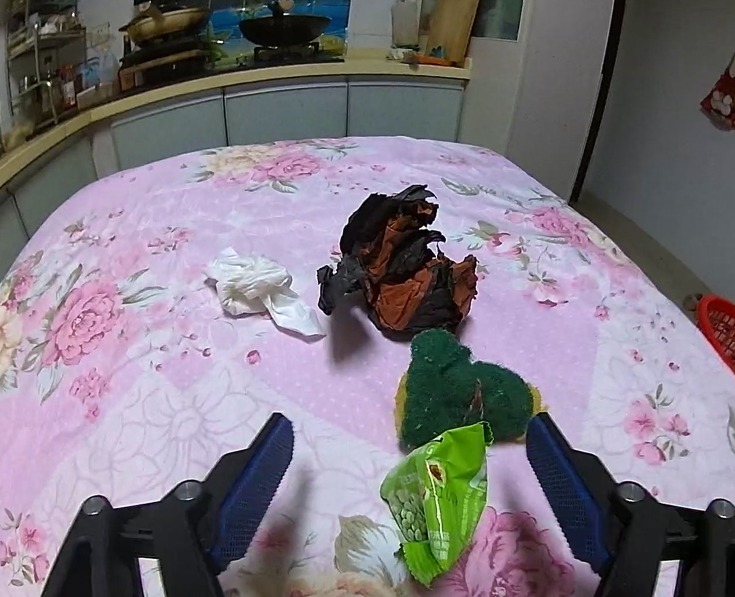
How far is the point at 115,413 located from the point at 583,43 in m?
1.206

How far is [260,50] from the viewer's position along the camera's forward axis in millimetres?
1021

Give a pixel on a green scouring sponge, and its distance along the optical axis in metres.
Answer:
(459, 392), 0.138 metres

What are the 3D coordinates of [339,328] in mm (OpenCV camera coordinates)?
(-16, 17, 204)

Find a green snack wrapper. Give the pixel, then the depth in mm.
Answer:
(436, 503), 89 mm

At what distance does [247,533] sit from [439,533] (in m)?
0.052

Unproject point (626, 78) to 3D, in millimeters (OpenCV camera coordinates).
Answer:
(1526, -1416, 1488)

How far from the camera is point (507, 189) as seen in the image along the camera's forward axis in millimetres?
375

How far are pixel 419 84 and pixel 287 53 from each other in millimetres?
488

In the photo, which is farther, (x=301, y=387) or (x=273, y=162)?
(x=273, y=162)

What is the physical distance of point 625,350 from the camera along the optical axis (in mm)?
184

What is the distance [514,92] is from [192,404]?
39.51 inches

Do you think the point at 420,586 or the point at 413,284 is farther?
the point at 413,284

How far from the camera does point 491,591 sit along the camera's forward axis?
9.4 centimetres

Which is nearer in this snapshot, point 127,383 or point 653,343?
point 127,383

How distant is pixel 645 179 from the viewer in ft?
5.295

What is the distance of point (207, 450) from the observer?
14.2 cm

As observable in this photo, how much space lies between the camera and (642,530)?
0.047 meters

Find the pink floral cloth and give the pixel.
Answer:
(142, 406)

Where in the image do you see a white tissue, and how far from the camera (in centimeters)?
[260, 288], 20.3 centimeters

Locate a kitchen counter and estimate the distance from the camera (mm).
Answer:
(230, 78), 830 mm

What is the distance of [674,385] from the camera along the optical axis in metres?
0.158
